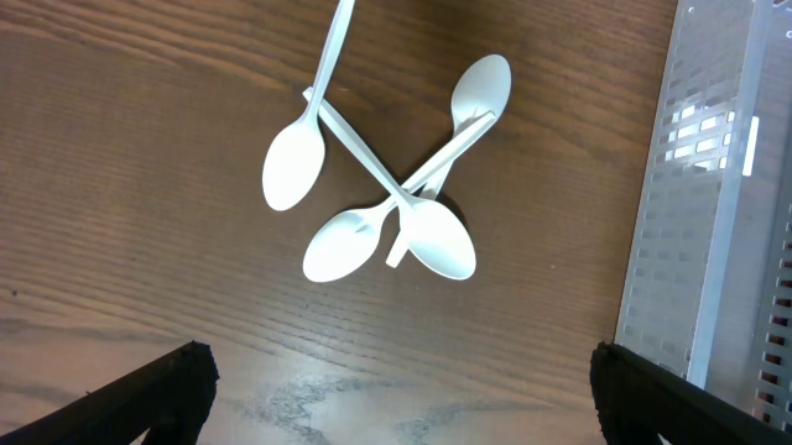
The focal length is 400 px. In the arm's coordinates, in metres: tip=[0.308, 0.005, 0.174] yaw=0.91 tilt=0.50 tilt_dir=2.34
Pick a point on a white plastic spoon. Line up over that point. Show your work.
White plastic spoon: pixel (342, 247)
Going straight down, the gripper lands at: (375, 282)
Error right in the image ~ -0.023 m
Error up in the image ~ 0.024 m
Image right, in the arm's axes = (cos(yaw), sin(yaw)) = (cos(0.91), sin(0.91)) = (0.614, 0.790)
Image up, in the arm's axes = (-sin(yaw), cos(yaw)) = (-0.790, 0.614)
Move = error right * image right + error up * image up = -0.023 * (0.614, 0.790) + 0.024 * (-0.790, 0.614) = (-0.033, -0.003) m
New position = tip + move = (0.308, 0.005) + (-0.033, -0.003) = (0.275, 0.002) m
Length of the move = sqrt((-0.033)**2 + (-0.003)**2) = 0.033 m
Already lined up (within 0.02 m)? 0.033 >= 0.02, so no
